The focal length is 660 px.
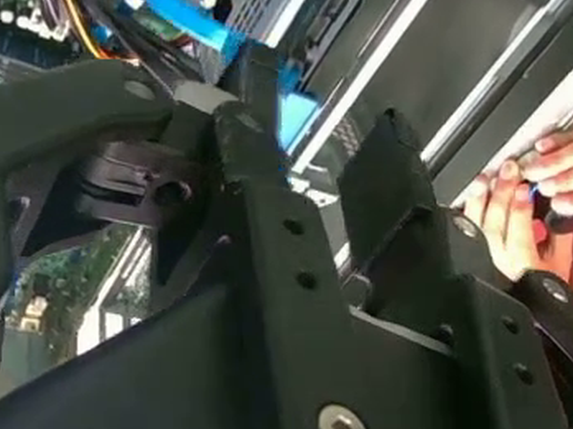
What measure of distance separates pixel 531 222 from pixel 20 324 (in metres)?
0.403

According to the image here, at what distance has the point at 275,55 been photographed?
0.153m

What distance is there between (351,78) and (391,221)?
123mm

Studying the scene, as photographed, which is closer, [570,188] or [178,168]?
[178,168]

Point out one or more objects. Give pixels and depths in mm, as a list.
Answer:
- disk (331,4): 230 mm

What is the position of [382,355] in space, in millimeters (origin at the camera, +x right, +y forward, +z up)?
(13, 90, -19)

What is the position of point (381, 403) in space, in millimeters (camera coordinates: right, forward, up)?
(10, 73, -20)

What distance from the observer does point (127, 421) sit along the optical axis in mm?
67

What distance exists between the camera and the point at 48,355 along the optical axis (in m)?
0.466

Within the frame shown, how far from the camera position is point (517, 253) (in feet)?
1.799

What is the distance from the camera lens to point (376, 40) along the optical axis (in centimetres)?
24.7

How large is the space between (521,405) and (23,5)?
33.7 centimetres

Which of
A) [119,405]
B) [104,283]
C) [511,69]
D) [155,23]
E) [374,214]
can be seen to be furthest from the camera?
[104,283]

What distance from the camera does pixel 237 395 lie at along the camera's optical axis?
2.96 inches

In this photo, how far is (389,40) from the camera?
0.243 metres

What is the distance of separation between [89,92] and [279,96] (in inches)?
1.84

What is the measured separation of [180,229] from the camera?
0.122m

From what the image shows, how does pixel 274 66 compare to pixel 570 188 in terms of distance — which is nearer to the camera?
pixel 274 66
